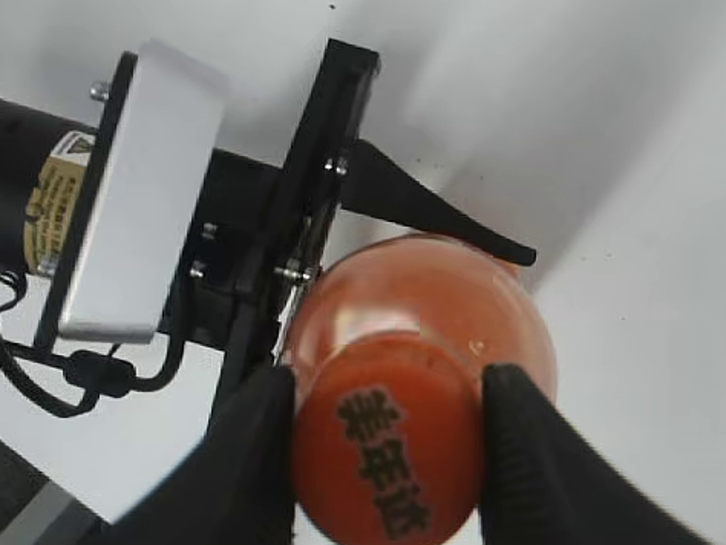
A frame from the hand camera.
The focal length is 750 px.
**Is the round orange cap seen at 388,464 more distant from the camera than 20 centimetres? True or false?**
false

**Tell me which of the spot at pixel 440,475 and the spot at pixel 296,205 sits nearer to the lens.**
the spot at pixel 440,475

**Where along the depth axis is the spot at pixel 593,138, counting from the camera? Round it. Say it as you would aloud.**
thirty-two centimetres

**hey which is further back, the spot at pixel 248,248 or the spot at pixel 680,291**
the spot at pixel 680,291

**Distance of the spot at pixel 402,17 relative to the spot at pixel 440,475? Round it. Say it as you would aloud.**
twenty-seven centimetres

